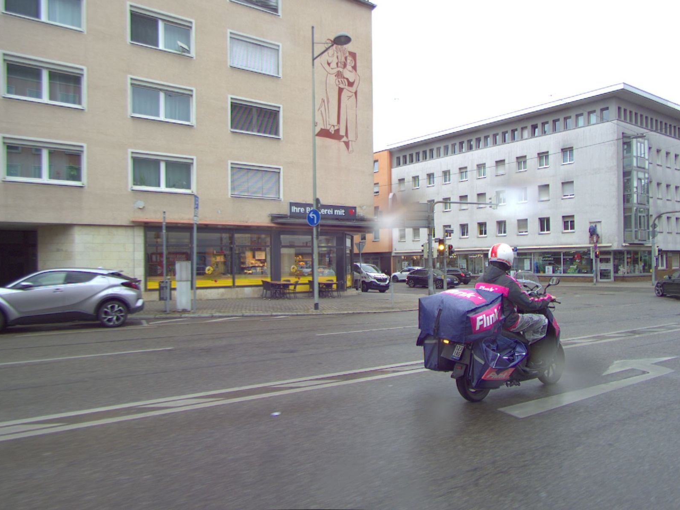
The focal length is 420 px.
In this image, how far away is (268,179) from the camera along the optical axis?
19488 mm

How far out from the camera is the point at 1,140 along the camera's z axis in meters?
14.1

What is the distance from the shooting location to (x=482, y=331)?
14.5ft

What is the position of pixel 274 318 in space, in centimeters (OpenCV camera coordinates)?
(-188, 176, 1190)

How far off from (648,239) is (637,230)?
3894mm

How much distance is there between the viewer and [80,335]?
8721mm

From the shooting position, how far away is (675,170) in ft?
141

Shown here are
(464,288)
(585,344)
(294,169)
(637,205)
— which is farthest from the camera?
(637,205)

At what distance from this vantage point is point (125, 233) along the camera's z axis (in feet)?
52.8

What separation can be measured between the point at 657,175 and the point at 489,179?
14.8m

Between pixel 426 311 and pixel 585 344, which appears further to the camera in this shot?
pixel 585 344

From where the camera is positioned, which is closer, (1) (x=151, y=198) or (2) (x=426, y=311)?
(2) (x=426, y=311)

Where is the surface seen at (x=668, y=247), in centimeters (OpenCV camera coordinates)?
(3203, -66, 4244)

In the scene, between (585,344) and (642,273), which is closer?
(585,344)

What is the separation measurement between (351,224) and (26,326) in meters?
14.6

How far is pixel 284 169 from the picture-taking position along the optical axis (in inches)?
781

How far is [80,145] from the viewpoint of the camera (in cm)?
1525

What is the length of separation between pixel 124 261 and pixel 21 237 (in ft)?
18.2

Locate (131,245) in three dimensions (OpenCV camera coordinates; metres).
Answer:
(-8.27, -0.37, 16.22)

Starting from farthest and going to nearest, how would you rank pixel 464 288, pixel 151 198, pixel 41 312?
1. pixel 151 198
2. pixel 41 312
3. pixel 464 288

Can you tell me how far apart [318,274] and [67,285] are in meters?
12.2

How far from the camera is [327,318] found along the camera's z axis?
38.8 ft

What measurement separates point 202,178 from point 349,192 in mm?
7653
